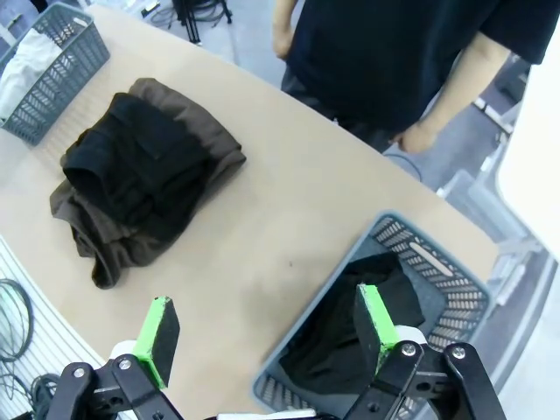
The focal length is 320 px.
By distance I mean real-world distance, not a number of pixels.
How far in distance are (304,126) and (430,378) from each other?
523 mm

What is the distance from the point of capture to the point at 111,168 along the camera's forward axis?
405mm

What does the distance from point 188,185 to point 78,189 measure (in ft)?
0.596

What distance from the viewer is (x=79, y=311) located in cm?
48.8

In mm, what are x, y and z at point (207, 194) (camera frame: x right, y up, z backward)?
(-116, 36, -509)

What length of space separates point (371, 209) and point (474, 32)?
1.139 feet

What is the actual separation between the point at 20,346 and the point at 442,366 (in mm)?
949

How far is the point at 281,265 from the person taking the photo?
1.672 ft

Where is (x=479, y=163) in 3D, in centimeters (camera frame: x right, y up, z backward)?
(110.7, 29.8, -151.2)

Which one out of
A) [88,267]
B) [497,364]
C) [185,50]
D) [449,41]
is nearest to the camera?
[449,41]

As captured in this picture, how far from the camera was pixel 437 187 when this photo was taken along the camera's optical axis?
1.471m

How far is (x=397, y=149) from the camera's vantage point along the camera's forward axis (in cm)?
151.6

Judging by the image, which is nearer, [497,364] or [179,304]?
[179,304]

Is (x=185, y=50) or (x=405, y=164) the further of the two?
(x=405, y=164)

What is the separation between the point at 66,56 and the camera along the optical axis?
19.14 inches

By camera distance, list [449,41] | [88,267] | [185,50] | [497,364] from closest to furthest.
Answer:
[449,41] → [88,267] → [185,50] → [497,364]

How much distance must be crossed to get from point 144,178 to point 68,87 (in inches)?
14.25

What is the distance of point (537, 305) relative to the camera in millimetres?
1304

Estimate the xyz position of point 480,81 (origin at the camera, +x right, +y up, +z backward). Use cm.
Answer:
(36.5, 24.5, -46.0)

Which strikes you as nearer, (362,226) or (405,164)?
(362,226)

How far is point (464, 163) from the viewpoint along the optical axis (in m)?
1.508

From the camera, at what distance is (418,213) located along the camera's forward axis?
52.9cm

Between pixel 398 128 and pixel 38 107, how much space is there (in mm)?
794
